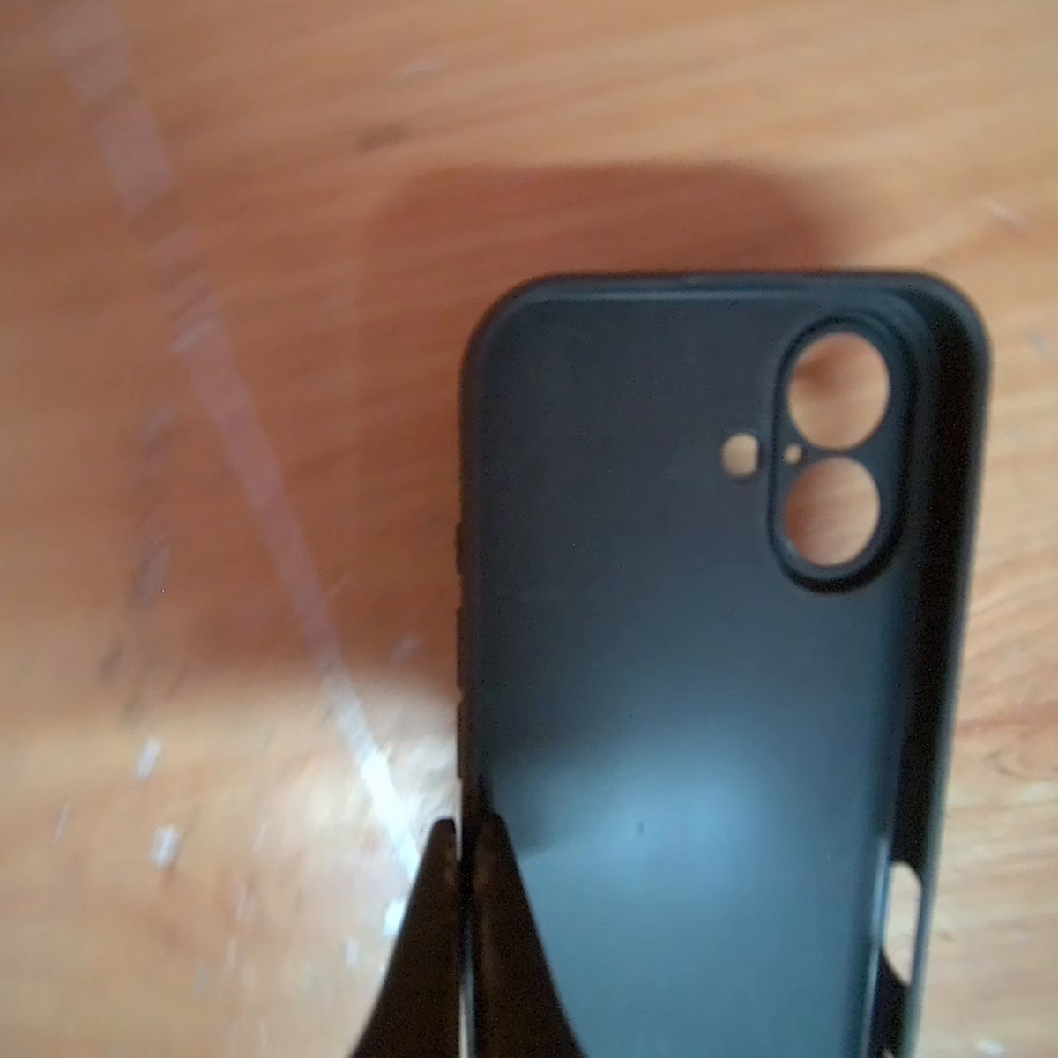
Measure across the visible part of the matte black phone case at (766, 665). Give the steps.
True span ≈ 8.8 cm
Endpoints: (461, 661), (957, 669)
Span in pixels = √((957 - 461)² + (669 - 661)²) = 496 px
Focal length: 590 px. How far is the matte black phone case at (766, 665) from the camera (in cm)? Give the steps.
Depth = focal length · true span / span in pixels = 590 · 8.8 / 496 = 10.5 cm
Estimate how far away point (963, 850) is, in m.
0.121
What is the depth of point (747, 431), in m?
0.102
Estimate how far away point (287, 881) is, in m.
0.121
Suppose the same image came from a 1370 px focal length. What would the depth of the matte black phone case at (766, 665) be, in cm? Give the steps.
Depth = focal length · true span / span in pixels = 1370 · 8.8 / 496 = 24.3 cm
